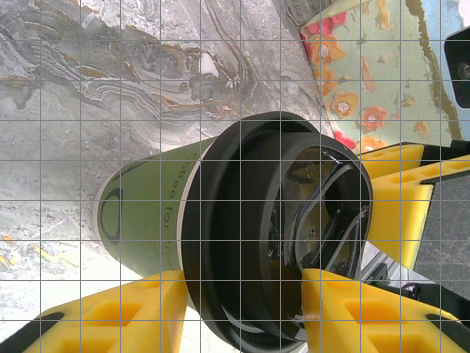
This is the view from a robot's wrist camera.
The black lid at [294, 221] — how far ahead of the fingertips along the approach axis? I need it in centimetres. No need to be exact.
1 cm
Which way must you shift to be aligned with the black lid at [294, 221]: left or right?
right
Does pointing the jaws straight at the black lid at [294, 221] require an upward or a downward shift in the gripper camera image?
up
